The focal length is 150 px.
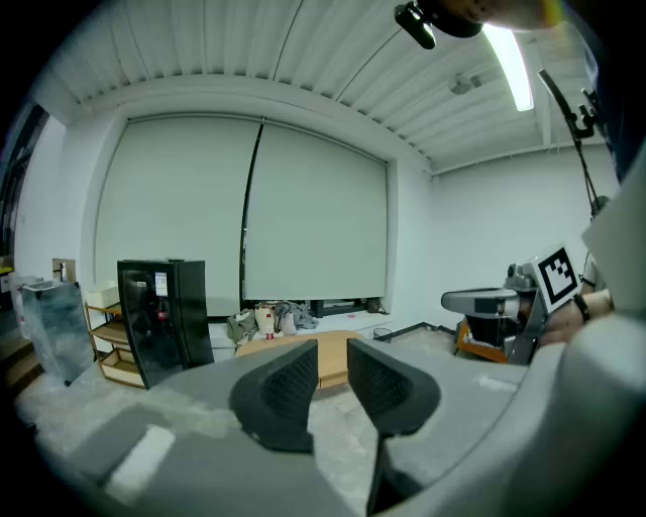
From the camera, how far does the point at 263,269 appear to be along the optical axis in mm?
1379

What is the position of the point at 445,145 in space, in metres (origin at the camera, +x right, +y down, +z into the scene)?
(1.801, -1.792, 1.632)

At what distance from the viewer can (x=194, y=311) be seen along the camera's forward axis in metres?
0.69

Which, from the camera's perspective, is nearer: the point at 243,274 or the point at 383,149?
the point at 243,274

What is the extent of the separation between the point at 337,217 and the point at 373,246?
0.62 meters

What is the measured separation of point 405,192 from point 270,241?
189.2cm

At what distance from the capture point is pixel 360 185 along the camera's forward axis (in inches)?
70.77

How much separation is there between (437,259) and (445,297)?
2.39 metres

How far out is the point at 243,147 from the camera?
1180 mm

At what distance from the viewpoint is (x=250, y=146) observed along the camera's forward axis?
1.21m

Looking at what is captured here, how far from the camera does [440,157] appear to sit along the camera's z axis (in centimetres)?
188.8

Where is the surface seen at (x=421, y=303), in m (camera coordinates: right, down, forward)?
(1.429, 0.629, 2.077)

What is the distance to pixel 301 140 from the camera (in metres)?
1.45

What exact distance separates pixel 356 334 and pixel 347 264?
0.81 metres

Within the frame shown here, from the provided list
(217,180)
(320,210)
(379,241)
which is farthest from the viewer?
(379,241)

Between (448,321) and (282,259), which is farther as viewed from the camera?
(448,321)

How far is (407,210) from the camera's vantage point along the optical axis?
6.267ft

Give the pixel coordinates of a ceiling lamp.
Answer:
(510, 61)
